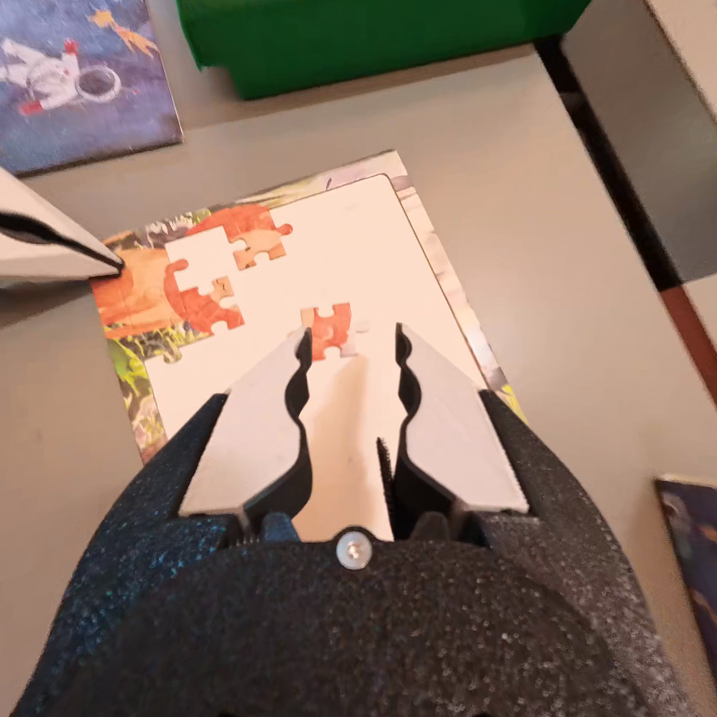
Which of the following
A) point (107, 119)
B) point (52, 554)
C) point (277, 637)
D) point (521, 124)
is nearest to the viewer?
point (277, 637)

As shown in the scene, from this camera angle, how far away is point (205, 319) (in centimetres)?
18.5

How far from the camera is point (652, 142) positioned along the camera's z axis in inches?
8.96

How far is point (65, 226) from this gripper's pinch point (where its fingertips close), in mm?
164

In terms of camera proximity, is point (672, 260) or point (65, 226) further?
point (672, 260)

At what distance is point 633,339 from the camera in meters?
0.20

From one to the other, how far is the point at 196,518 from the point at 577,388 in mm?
215

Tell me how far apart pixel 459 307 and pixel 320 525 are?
156 mm

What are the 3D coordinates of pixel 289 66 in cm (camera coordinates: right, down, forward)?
(-4.6, -19.4, 19.9)

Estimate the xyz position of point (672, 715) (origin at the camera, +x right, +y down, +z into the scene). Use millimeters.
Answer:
(40, 46, 39)

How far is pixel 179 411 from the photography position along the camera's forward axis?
175 mm

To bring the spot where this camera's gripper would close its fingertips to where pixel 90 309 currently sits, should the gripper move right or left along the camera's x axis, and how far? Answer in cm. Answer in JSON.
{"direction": "left", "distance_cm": 16.2}

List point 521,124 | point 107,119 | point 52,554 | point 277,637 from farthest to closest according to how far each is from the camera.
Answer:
point 521,124 > point 107,119 > point 52,554 > point 277,637

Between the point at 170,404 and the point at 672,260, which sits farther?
the point at 672,260

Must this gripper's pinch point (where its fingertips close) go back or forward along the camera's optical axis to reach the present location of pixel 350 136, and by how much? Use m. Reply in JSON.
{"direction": "forward", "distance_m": 0.062}

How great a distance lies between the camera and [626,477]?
0.18m

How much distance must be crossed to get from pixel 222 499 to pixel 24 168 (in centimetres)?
26.9

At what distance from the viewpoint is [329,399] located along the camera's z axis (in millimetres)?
181

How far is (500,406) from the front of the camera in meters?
0.09

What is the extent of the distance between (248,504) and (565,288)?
22.8cm

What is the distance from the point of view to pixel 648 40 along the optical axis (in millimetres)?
245

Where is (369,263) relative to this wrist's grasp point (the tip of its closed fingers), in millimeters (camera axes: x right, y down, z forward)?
(8, -48, 46)

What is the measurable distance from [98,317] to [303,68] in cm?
21.0

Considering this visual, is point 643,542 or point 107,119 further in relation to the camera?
point 107,119

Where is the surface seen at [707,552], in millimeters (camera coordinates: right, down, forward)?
(187, 104, 161)

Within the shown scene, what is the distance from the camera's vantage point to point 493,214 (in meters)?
0.21

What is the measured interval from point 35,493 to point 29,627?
0.212 ft
